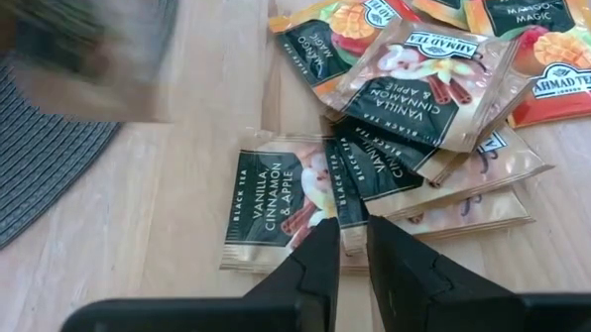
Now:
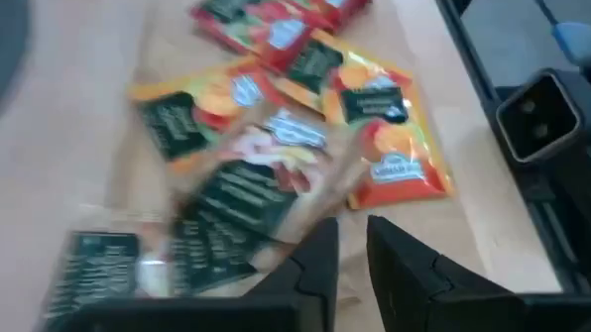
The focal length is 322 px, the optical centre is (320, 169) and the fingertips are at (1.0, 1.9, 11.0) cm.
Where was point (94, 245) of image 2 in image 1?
[259, 162]
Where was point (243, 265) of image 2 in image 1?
[406, 177]
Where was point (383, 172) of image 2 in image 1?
[547, 86]
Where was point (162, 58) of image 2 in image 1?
out of view
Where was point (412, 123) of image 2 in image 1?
[578, 28]
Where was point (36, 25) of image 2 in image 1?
out of view
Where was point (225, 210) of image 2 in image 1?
[383, 124]
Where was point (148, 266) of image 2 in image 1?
[311, 180]
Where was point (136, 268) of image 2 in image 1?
[301, 181]
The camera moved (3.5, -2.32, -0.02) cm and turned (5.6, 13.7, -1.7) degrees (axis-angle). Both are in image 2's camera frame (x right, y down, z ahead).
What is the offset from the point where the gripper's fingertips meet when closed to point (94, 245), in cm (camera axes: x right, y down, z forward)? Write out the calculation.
Match in image 1: (259, 162)
Lens distortion: small
Corrected for the turn = (259, 162) rotated by (-5.6, -13.7, 1.7) degrees = (173, 191)
Shift in x = 173 - 94 = 79 px
Pixels from centre = 173 - 320 = -147 px
Depth = (focal length * move right - pixels from centre * move ahead) / shift = (322 * 3.5 - (-147) * (-0.02)) / 79 = (1127 - 2.94) / 79 = 1124.06 / 79 = 14.2 cm
Right of the camera: about -10.1 cm
Down from the camera: about 3.4 cm
Offset = (right, down, depth) - fingertips = (-10.1, 3.4, 14.2) - (1.0, 1.9, 11.0) = (-11.1, 1.5, 3.2) cm
Between the fingers? no
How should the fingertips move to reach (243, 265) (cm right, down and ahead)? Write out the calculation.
Match in image 1: (406, 177)
Lens distortion: small
Corrected for the turn = (406, 177) rotated by (-5.6, -13.7, 1.7) degrees = (327, 209)
Shift in x = 327 - 243 = 84 px
Pixels from centre = 327 - 320 = 7 px
Depth = (focal length * move right - pixels from centre * move ahead) / shift = (322 * 3.5 - 7 * (-0.02)) / 84 = (1127 - (-0.14)) / 84 = 1127.14 / 84 = 13.4 cm
Right of the camera = (x - centre x) * depth / focal length = (243 - 320) * 13.4 / 322 = -3.2 cm
Down from the camera = (y - centre y) * depth / focal length = (265 - 169) * 13.4 / 322 = 4.0 cm
Offset = (right, down, depth) - fingertips = (-3.2, 4.0, 13.4) - (1.0, 1.9, 11.0) = (-4.2, 2.1, 2.4) cm
Between the fingers? no
